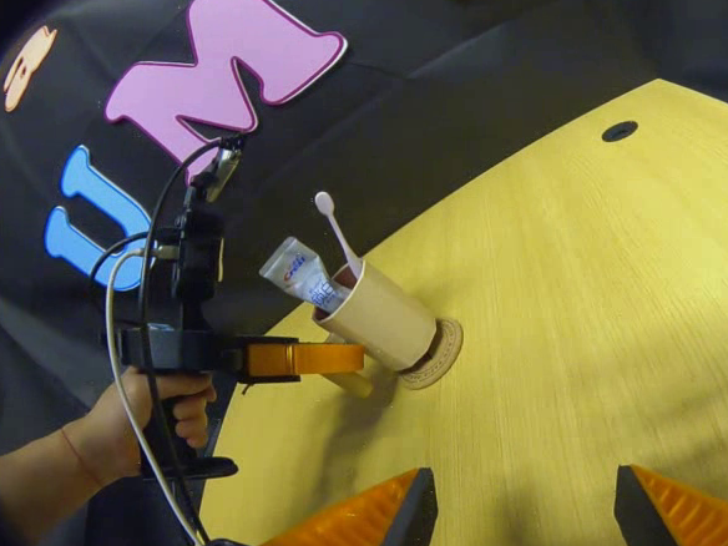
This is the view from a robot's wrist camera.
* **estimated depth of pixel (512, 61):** 0.489 metres.
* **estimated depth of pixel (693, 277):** 0.206 metres.
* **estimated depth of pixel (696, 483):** 0.122 metres.
